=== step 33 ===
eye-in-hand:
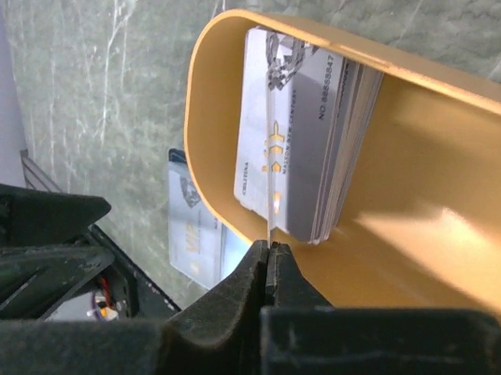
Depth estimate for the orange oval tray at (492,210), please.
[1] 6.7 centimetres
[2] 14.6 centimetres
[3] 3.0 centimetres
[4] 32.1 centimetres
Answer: [2]
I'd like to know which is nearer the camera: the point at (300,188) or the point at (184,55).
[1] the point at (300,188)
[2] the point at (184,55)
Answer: [1]
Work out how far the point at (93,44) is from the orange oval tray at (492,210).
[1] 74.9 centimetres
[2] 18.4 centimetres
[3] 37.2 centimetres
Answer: [3]
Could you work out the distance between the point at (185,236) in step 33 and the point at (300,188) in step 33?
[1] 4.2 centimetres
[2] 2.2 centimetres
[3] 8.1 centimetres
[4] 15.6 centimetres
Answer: [4]
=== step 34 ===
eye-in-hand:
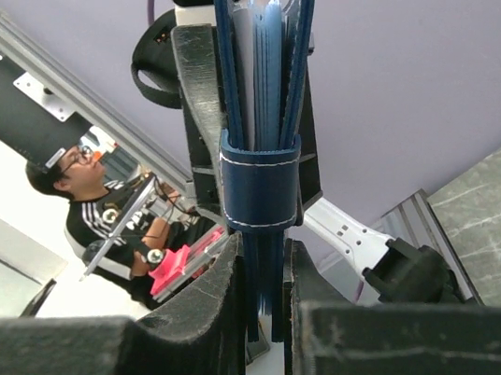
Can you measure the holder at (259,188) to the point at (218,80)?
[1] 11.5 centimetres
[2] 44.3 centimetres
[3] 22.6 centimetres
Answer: [1]
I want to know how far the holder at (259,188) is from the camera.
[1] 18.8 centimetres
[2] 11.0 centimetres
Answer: [2]
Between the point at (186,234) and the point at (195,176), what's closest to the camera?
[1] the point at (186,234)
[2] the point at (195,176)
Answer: [2]
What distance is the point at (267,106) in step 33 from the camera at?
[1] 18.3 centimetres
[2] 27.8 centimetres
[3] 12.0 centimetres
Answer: [1]
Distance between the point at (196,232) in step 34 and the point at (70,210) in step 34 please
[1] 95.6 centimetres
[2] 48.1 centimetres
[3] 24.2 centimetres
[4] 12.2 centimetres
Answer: [2]
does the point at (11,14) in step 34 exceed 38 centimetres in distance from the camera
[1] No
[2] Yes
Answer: [2]
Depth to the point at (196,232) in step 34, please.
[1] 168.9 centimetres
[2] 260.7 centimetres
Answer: [1]
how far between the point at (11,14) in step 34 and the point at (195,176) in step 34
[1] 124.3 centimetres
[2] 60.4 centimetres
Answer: [2]
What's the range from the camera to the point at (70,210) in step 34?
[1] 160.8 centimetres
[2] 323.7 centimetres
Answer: [1]
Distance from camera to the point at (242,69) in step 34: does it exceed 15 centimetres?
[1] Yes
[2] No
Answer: [2]
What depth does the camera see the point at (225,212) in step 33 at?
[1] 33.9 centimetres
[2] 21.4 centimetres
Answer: [2]
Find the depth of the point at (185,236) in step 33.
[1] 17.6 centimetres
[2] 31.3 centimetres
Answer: [2]
